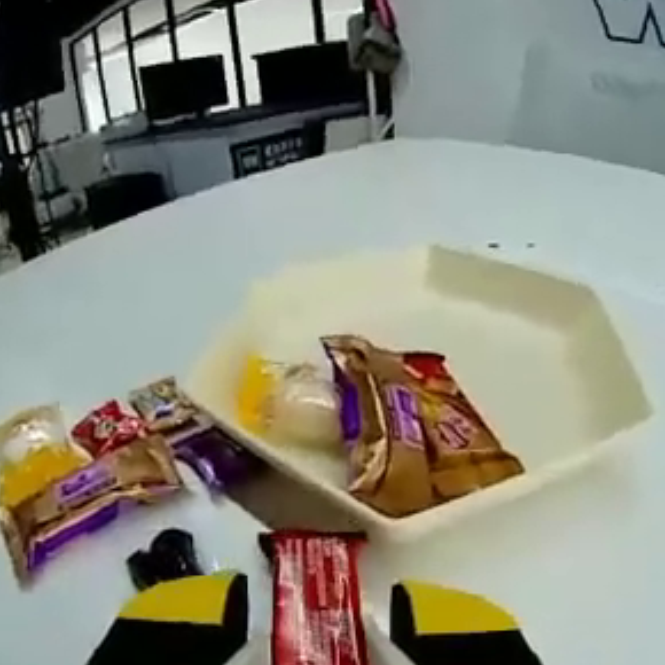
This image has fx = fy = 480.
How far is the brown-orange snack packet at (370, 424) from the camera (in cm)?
17.5
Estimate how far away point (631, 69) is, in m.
1.624
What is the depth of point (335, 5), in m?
2.918
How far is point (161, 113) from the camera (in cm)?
241.3
